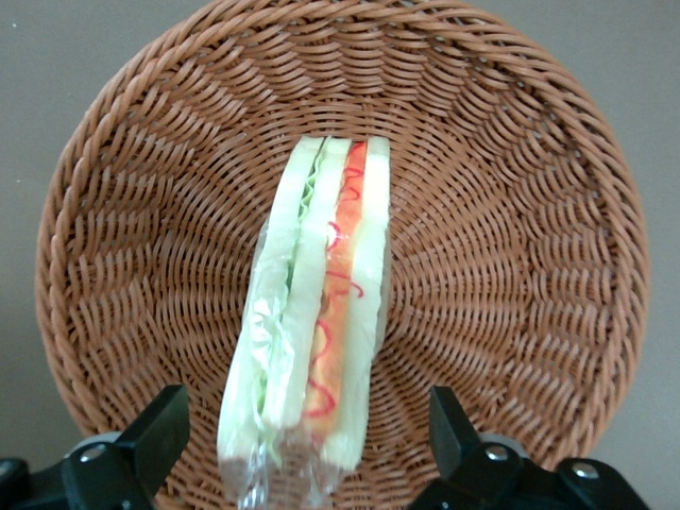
Measured left/right from the fingertips, the sandwich @ (315,330) sits 0.2 cm to the right.
Relative to where the jaws point in the wrist view, the sandwich @ (315,330) is 3.1 cm up.
